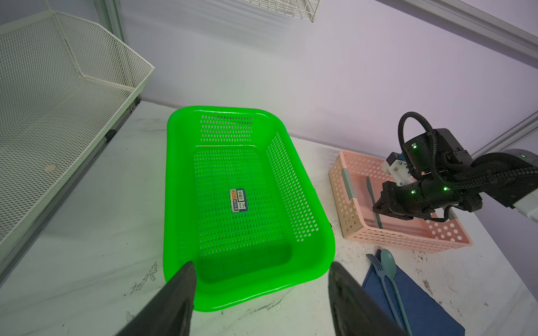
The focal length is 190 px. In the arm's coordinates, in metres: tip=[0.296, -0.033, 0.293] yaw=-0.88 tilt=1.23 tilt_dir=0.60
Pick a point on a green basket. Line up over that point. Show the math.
Green basket: pixel (256, 251)
Where the gripper would land: (216, 329)
Error right in the picture ≈ 0.059 m
Error up in the picture ≈ 0.111 m
Picture right, in the arm's axes = (cos(yaw), sin(yaw)) = (cos(-0.88), sin(-0.88)) = (0.637, -0.771)
Picture up, in the arm's axes = (-sin(yaw), cos(yaw)) = (0.771, 0.637)
Move = error right × picture right + error up × picture up = 0.059 × (0.637, -0.771) + 0.111 × (0.771, 0.637) = (0.123, 0.025) m
Goal = tip + move = (0.296, -0.033) + (0.123, 0.025) = (0.419, -0.008) m
Length of the move = √(0.123² + 0.025²) = 0.126 m
Lined up to begin with (within 0.02 m)? 0.126 ≥ 0.02, so no
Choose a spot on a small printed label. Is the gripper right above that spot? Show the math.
Small printed label: pixel (238, 197)
Where the gripper would land: (216, 329)
Error right in the picture ≈ 0.014 m
Error up in the picture ≈ 0.216 m
Picture right, in the arm's axes = (cos(yaw), sin(yaw)) = (cos(-0.88), sin(-0.88)) = (0.637, -0.771)
Picture up, in the arm's axes = (-sin(yaw), cos(yaw)) = (0.771, 0.637)
Move = error right × picture right + error up × picture up = 0.014 × (0.637, -0.771) + 0.216 × (0.771, 0.637) = (0.175, 0.127) m
Goal = tip + move = (0.296, -0.033) + (0.175, 0.127) = (0.471, 0.094) m
Length of the move = √(0.175² + 0.127²) = 0.216 m
Lined up (within 0.02 m)? 0.216 ≥ 0.02, so no
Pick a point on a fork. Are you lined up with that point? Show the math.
Fork: pixel (378, 267)
Where the gripper would land: (216, 329)
Error right in the picture ≈ 0.329 m
Error up in the picture ≈ 0.098 m
Picture right, in the arm's axes = (cos(yaw), sin(yaw)) = (cos(-0.88), sin(-0.88)) = (0.637, -0.771)
Picture up, in the arm's axes = (-sin(yaw), cos(yaw)) = (0.771, 0.637)
Move = error right × picture right + error up × picture up = 0.329 × (0.637, -0.771) + 0.098 × (0.771, 0.637) = (0.285, -0.191) m
Goal = tip + move = (0.296, -0.033) + (0.285, -0.191) = (0.581, -0.224) m
Length of the move = √(0.285² + (-0.191)²) = 0.343 m
Lined up (within 0.02 m)? 0.343 ≥ 0.02, so no
